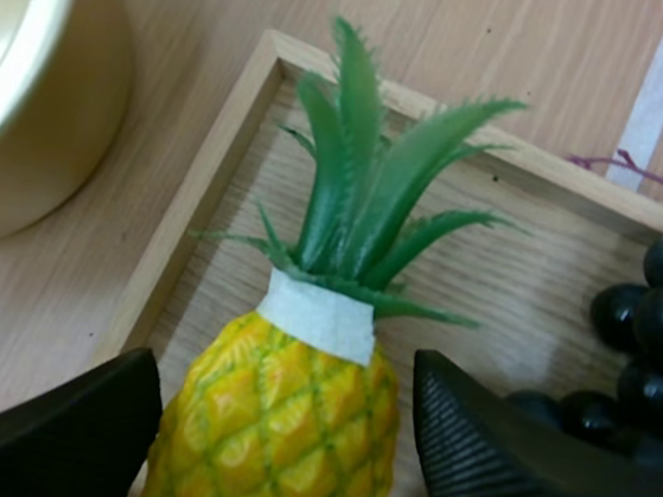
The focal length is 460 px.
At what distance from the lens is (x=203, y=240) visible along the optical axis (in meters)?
0.153

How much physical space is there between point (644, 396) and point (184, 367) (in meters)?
0.130

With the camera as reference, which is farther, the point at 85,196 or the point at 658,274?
the point at 85,196

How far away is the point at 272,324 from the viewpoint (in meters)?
0.099

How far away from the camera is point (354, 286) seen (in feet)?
0.335

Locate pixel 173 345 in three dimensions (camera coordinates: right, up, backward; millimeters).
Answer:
(-52, -32, -151)

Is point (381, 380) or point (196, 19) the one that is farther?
point (196, 19)

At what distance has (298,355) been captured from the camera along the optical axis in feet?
0.307

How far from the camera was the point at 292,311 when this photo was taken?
9.8 centimetres

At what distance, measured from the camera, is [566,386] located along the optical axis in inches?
5.58

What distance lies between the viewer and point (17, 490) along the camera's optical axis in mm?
68

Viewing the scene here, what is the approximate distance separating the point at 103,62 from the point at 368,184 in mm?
95

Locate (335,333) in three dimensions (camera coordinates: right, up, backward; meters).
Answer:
(0.001, -0.018, -0.097)

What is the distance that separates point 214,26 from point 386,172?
11.0 centimetres

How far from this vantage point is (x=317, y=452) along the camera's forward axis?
89mm

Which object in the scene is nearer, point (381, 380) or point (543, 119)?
point (381, 380)

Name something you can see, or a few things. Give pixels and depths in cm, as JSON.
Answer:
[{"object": "yellow pineapple", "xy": [274, 429], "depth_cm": 8.8}, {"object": "wooden tray", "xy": [190, 230], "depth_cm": 14.3}]

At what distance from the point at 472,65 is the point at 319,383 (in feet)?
0.423
